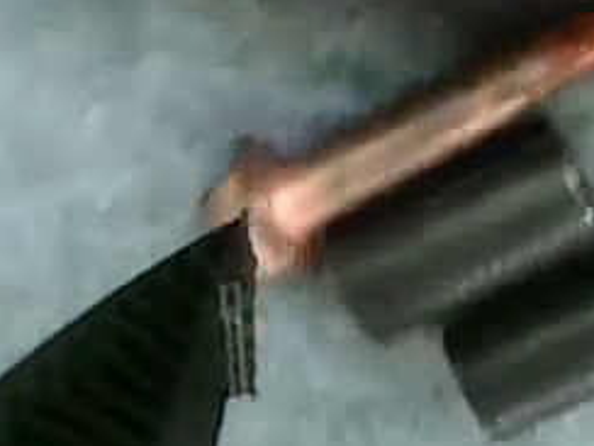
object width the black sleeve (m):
0.017
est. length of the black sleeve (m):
0.036
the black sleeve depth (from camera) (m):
0.141
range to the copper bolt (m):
0.142
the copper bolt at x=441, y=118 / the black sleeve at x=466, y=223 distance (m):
0.014
